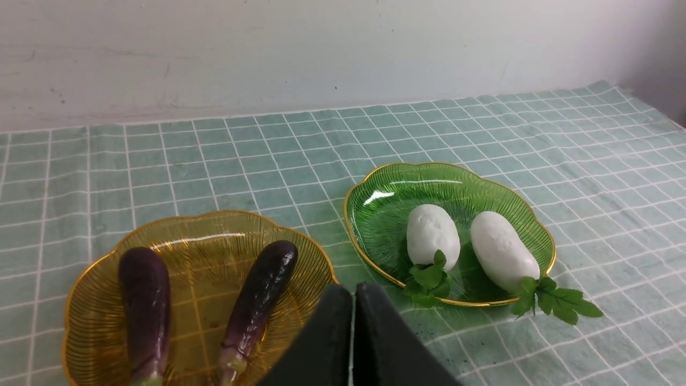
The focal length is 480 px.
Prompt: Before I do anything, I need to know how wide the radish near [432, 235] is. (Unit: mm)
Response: 53 mm

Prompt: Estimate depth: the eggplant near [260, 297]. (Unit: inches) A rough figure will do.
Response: 18 in

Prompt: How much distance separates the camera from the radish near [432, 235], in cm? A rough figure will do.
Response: 52 cm

